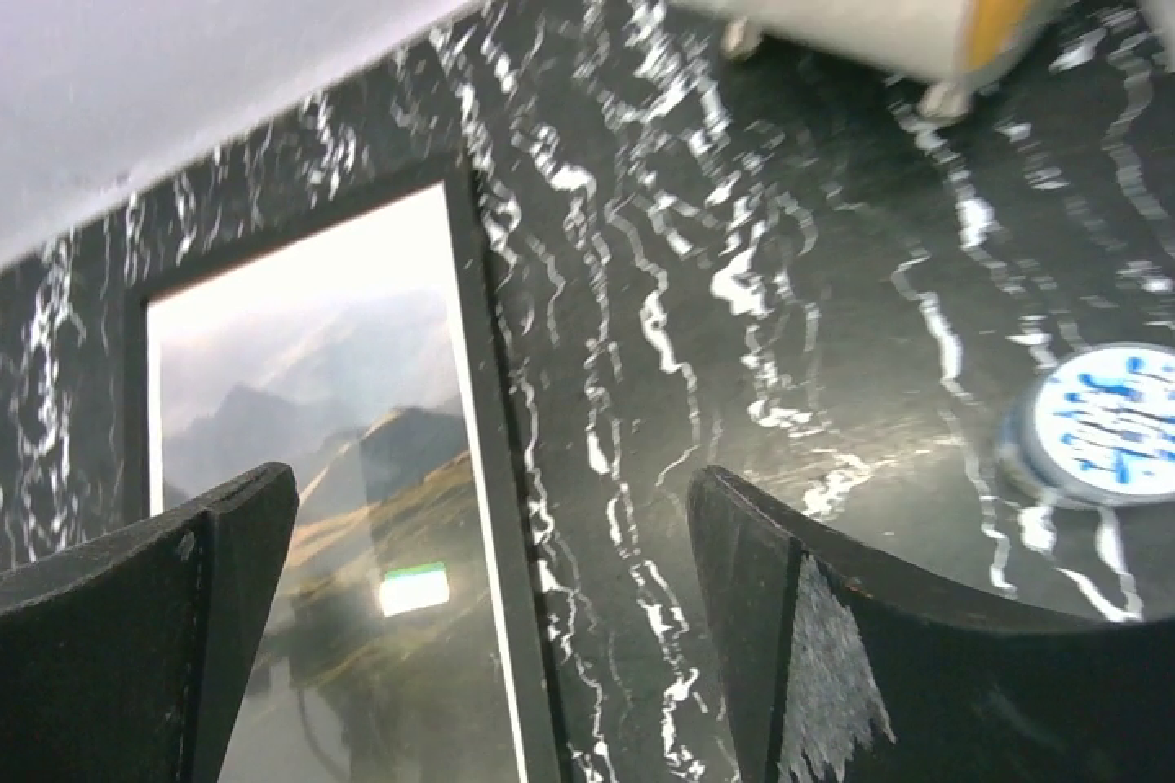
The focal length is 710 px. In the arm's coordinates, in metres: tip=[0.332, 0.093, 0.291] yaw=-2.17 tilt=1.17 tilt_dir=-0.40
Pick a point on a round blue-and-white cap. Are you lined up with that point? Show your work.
Round blue-and-white cap: at (1128, 428)
Where the gripper would land if lowered vertically: (714, 539)
Error right in the image ≈ 0.175 m
Error up in the image ≈ 0.035 m
Image right, in the arm's axes = (cos(yaw), sin(yaw)) = (cos(-2.17), sin(-2.17)) = (-0.564, -0.826)
Image up, in the arm's axes = (-sin(yaw), cos(yaw)) = (0.826, -0.564)
Move = error right · image right + error up · image up = 0.175 · (-0.564, -0.826) + 0.035 · (0.826, -0.564) = (-0.070, -0.164) m
New position = tip + move = (0.332, 0.093) + (-0.070, -0.164) = (0.262, -0.071) m
Length of the move = √((-0.070)² + (-0.164)²) = 0.178 m
Lined up (within 0.02 m)? 0.178 ≥ 0.02, so no
